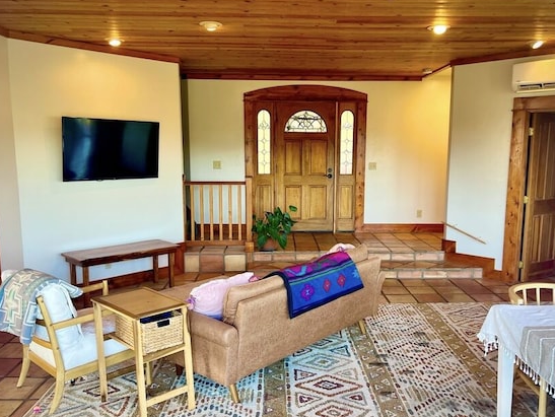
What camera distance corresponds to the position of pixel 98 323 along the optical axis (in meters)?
2.80

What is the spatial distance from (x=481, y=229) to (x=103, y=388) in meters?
4.75

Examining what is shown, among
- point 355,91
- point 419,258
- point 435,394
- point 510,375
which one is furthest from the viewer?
point 355,91

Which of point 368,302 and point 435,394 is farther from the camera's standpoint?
point 368,302

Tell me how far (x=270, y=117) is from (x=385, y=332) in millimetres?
4284

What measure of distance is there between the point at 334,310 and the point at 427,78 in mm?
5055

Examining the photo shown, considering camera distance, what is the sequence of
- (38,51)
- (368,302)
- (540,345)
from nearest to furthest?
(540,345) < (368,302) < (38,51)

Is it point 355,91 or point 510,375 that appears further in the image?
point 355,91

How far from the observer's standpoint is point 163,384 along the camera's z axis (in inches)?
122

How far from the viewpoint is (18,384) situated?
309 centimetres

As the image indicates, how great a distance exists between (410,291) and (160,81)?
3.85 metres

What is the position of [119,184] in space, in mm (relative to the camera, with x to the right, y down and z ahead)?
(-1825, -279, 5331)

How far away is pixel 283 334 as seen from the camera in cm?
298

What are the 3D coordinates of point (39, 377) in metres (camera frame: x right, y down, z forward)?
(-1.67, 1.19, 3.22)

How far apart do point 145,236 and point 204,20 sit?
8.91ft

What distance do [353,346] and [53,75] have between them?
12.9 feet

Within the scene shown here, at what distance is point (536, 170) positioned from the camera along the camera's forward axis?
5.38 meters

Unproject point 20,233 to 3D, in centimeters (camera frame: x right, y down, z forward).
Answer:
(-252, 25, 456)

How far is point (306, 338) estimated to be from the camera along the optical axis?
3.20 metres

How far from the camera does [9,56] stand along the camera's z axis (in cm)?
442

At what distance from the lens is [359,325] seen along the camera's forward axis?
13.0 feet

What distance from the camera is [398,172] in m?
7.40
